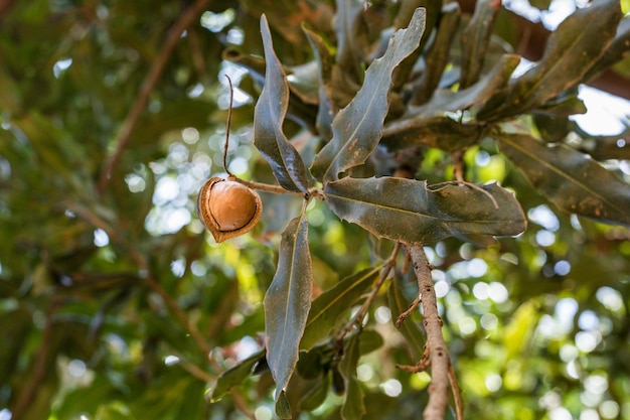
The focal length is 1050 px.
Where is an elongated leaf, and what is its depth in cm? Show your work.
Location: (289, 302)
Edge pixels: (279, 413), (299, 216)
Apparent size = √((299 − 279)² + (413 − 216)²) = 198 px
Actual size ≈ 10.1 cm
Distance from the camera = focal length × actual size / apparent size = 1050 × 10.1 / 198 = 53.6 cm
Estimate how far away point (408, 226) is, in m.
0.514
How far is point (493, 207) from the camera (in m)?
0.499
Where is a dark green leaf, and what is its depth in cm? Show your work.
Location: (425, 210)
Edge pixels: (326, 199), (523, 216)
Apparent size = √((523 − 326)² + (216 − 199)²) = 198 px
Actual size ≈ 9.7 cm
Distance from the camera = focal length × actual size / apparent size = 1050 × 9.7 / 198 = 51.4 cm
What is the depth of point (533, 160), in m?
0.665
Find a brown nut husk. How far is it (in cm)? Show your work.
Location: (227, 207)
Edge pixels: (198, 196), (258, 220)
Apparent size = √((258 − 198)² + (220 − 196)²) = 65 px
Actual size ≈ 3.2 cm
Distance from the camera = focal length × actual size / apparent size = 1050 × 3.2 / 65 = 51.7 cm
